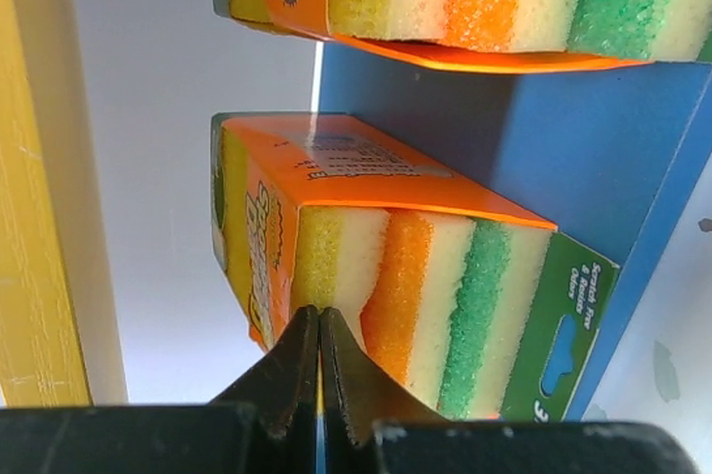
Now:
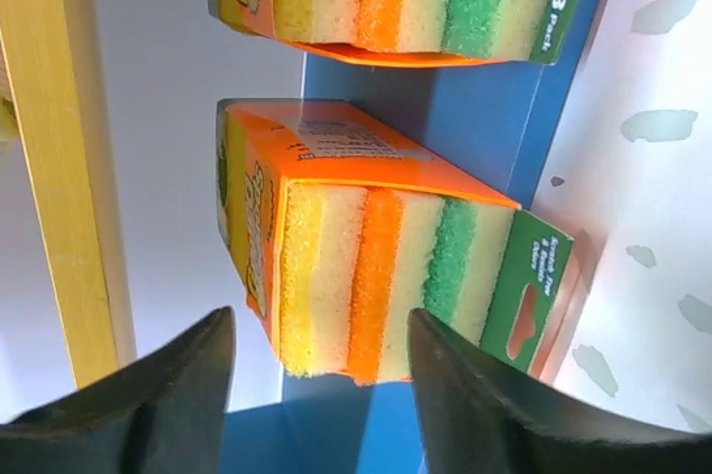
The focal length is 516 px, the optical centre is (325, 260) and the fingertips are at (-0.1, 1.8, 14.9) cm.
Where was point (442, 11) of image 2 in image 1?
out of view
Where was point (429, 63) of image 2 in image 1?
[538, 67]
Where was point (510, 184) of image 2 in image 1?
[643, 229]
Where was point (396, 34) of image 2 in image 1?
[511, 26]
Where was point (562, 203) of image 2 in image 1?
[708, 251]
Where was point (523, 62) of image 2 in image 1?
[681, 63]
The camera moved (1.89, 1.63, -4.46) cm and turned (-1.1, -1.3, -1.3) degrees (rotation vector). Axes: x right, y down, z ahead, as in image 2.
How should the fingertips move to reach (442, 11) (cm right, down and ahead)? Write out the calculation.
Match in image 1: out of view, so can't triangulate
Depth by eye ≈ 13.9 cm
Right of the camera = (x - centre x) * depth / focal length = (442 - 325) * 13.9 / 516 = 3.2 cm
Down from the camera = (y - centre y) * depth / focal length = (11 - 260) * 13.9 / 516 = -6.7 cm
From the fingertips = (right, down, depth) - fingertips = (3.2, -6.7, 13.9) - (-0.1, 1.8, 14.9) = (3.3, -8.5, -1.0) cm
If I closed now, would that point be between the fingertips? no
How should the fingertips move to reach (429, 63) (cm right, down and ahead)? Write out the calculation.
Match in image 1: (538, 67)
Lens distortion: small
With the camera's turn undone = (538, 67) rotated by (1.1, 1.3, 1.3) degrees = (558, 59)
Parallax in x = 558 - 429 = 129 px
Pixels from centre = 558 - 325 = 233 px
Depth = (focal length * move right - pixels from centre * move ahead) / parallax = (516 * 1.89 - 233 * (-4.46)) / 129 = (975.24 - (-1039.18)) / 129 = 2014.42 / 129 = 15.6 cm
Right of the camera = (x - centre x) * depth / focal length = (429 - 325) * 15.6 / 516 = 3.1 cm
Down from the camera = (y - centre y) * depth / focal length = (63 - 260) * 15.6 / 516 = -6.0 cm
From the fingertips = (right, down, depth) - fingertips = (3.1, -6.0, 15.6) - (-0.1, 1.8, 14.9) = (3.2, -7.8, 0.7) cm
If I closed now, would that point be between the fingertips? no
